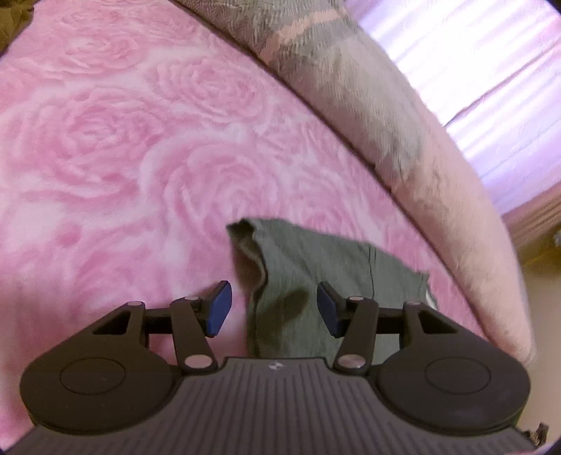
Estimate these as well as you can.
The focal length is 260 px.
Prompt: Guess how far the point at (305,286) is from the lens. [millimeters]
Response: 173

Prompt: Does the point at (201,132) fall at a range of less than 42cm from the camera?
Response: yes

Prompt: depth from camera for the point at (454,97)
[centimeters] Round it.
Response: 103

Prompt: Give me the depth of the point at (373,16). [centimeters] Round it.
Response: 95

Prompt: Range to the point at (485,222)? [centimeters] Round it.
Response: 42

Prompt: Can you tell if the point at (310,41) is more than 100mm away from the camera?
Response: yes

